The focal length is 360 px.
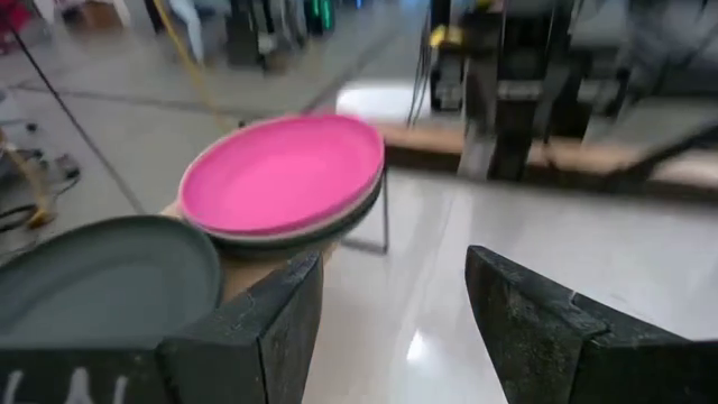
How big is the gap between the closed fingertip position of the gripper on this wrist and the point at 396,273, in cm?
39.0

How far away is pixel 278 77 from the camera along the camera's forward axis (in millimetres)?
3474

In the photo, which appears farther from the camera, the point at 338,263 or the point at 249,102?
the point at 249,102

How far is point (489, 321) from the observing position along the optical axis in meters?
0.090

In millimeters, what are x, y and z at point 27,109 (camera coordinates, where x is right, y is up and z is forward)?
(-3074, 883, 3302)

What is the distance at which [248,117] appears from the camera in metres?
2.823

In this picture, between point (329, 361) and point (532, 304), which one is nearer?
point (532, 304)

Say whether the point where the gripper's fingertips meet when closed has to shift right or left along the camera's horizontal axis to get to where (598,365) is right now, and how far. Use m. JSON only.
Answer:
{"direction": "right", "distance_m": 0.026}

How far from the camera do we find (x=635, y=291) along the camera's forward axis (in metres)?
0.439

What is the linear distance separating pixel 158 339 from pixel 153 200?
6.952 feet

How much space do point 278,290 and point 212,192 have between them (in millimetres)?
304

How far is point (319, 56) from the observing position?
3.858 m

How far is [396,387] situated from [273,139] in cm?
29.4

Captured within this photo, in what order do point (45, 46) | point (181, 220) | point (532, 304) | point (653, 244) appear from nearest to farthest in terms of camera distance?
point (532, 304) → point (181, 220) → point (653, 244) → point (45, 46)

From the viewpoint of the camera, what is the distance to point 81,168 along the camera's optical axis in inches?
95.36

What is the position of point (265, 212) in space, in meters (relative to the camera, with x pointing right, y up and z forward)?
(-0.089, -0.007, 0.334)

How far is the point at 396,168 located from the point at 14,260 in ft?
1.774

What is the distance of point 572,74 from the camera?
34.0 cm

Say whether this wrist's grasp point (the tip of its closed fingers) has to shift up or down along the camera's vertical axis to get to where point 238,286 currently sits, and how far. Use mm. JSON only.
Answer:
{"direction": "down", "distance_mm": 47}

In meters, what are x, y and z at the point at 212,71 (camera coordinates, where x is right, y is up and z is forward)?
(-1.551, 1.393, 3.747)

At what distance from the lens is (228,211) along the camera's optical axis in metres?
0.336

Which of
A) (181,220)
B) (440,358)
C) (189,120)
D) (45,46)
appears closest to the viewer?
(181,220)

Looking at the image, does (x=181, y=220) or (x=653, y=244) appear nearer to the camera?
(x=181, y=220)

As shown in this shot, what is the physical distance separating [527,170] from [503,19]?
0.343 meters

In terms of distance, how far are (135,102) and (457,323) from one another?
12.227ft

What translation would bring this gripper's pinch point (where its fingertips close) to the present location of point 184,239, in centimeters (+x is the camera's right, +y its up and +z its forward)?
(-15.3, -0.8, 18.1)

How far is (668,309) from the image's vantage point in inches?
16.41
